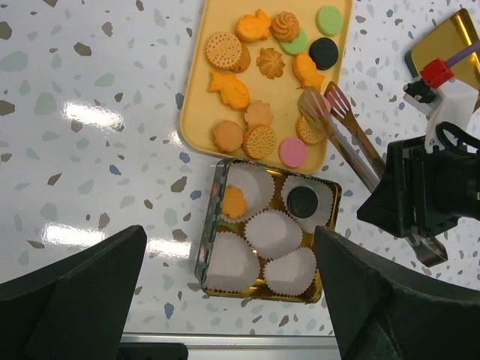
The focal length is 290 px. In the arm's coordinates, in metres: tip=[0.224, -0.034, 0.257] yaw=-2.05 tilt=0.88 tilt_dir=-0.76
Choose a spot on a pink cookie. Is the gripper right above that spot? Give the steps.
Pink cookie: at (292, 149)
Going straight down, the gripper lands at: (174, 199)
Offset right in the picture ~ 0.167 m
Offset up in the picture ~ 0.070 m
Picture right, in the arm's axes = (cos(yaw), sin(yaw)) = (cos(-2.05), sin(-2.05)) = (-0.461, -0.887)
Picture up, in the arm's axes = (-sin(yaw), cos(yaw)) = (0.887, -0.461)
Move = offset right * picture right + offset up * picture up = 0.167 * (-0.461, -0.887) + 0.070 * (0.887, -0.461) = (-0.015, -0.180) m
Target = tip + move = (0.224, -0.034) + (-0.015, -0.180) = (0.209, -0.214) m
Length of the move = sqrt((-0.015)**2 + (-0.180)**2) = 0.181 m
Lined up (within 0.02 m)? 0.181 >= 0.02, so no
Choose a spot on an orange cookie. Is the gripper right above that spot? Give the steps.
Orange cookie: at (260, 138)
Going straight down, the gripper lands at: (174, 199)
Offset right in the picture ~ 0.110 m
Offset up in the picture ~ 0.081 m
Picture right, in the arm's axes = (cos(yaw), sin(yaw)) = (cos(-2.05), sin(-2.05)) = (-0.461, -0.887)
Picture up, in the arm's axes = (-sin(yaw), cos(yaw)) = (0.887, -0.461)
Move = offset right * picture right + offset up * picture up = 0.110 * (-0.461, -0.887) + 0.081 * (0.887, -0.461) = (0.021, -0.135) m
Target = tip + move = (0.224, -0.034) + (0.021, -0.135) = (0.245, -0.169) m
Length of the move = sqrt(0.021**2 + (-0.135)**2) = 0.137 m
Lined up (within 0.02 m)? 0.137 >= 0.02, so no
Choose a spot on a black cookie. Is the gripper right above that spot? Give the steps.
Black cookie: at (324, 50)
Going straight down, the gripper lands at: (174, 199)
Offset right in the picture ~ 0.214 m
Offset up in the picture ~ 0.218 m
Picture right, in the arm's axes = (cos(yaw), sin(yaw)) = (cos(-2.05), sin(-2.05)) = (-0.461, -0.887)
Picture up, in the arm's axes = (-sin(yaw), cos(yaw)) = (0.887, -0.461)
Move = offset right * picture right + offset up * picture up = 0.214 * (-0.461, -0.887) + 0.218 * (0.887, -0.461) = (0.095, -0.290) m
Target = tip + move = (0.224, -0.034) + (0.095, -0.290) = (0.319, -0.324) m
Length of the move = sqrt(0.095**2 + (-0.290)**2) = 0.305 m
Lined up (within 0.02 m)? 0.305 >= 0.02, so no
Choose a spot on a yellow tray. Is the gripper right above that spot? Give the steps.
Yellow tray: at (204, 109)
Going straight down, the gripper lands at: (174, 199)
Offset right in the picture ~ 0.038 m
Offset up in the picture ~ 0.119 m
Picture right, in the arm's axes = (cos(yaw), sin(yaw)) = (cos(-2.05), sin(-2.05)) = (-0.461, -0.887)
Picture up, in the arm's axes = (-sin(yaw), cos(yaw)) = (0.887, -0.461)
Move = offset right * picture right + offset up * picture up = 0.038 * (-0.461, -0.887) + 0.119 * (0.887, -0.461) = (0.088, -0.089) m
Target = tip + move = (0.224, -0.034) + (0.088, -0.089) = (0.312, -0.123) m
Length of the move = sqrt(0.088**2 + (-0.089)**2) = 0.125 m
Lined up (within 0.02 m)? 0.125 >= 0.02, so no
